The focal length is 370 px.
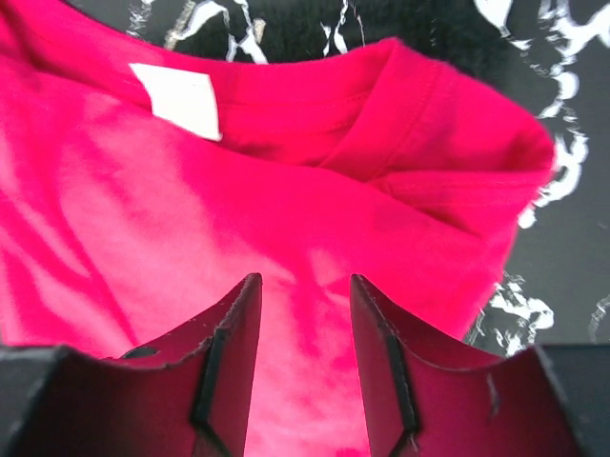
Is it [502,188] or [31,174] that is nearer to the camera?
[502,188]

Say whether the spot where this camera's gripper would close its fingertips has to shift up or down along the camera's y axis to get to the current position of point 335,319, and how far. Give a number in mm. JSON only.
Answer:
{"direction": "down", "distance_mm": 24}

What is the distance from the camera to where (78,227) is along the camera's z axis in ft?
0.581

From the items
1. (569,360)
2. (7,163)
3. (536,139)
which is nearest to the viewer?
(569,360)

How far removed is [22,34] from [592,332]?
0.949ft

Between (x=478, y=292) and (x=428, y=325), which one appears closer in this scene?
(x=428, y=325)

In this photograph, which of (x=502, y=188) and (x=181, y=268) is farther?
(x=181, y=268)

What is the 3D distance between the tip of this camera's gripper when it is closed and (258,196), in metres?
0.043

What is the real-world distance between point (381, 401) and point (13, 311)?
8.01 inches

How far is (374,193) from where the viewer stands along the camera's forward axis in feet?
0.498

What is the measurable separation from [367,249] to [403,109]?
0.059m

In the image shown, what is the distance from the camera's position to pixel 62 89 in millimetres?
154

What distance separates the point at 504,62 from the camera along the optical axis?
0.138 meters

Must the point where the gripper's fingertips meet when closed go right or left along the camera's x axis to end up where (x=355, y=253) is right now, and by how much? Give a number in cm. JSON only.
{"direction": "right", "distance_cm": 2.2}

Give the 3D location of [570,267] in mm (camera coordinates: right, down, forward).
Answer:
(120, 16, 169)

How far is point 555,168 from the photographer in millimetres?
152

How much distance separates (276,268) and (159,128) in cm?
7.9

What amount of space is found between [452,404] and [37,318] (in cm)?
22.1

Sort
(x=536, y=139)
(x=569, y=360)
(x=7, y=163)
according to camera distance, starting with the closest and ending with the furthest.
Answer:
(x=569, y=360)
(x=536, y=139)
(x=7, y=163)

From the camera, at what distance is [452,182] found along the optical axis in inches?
5.74

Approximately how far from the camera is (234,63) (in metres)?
0.145

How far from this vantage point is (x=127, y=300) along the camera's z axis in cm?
19.1

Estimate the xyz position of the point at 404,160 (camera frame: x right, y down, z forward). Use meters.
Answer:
(0.039, -0.029, 0.151)

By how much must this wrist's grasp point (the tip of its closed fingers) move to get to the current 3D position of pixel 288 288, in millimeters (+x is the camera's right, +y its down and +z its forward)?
(-8, 7, 29)

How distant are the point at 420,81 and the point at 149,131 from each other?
0.111m

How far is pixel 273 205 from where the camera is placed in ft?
0.535

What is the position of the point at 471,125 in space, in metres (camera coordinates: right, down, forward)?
(0.063, -0.042, 0.144)
